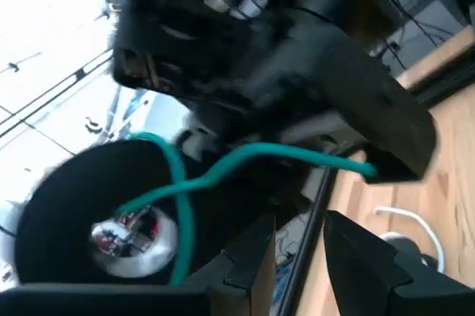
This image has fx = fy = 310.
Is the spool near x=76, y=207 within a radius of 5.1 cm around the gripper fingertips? no
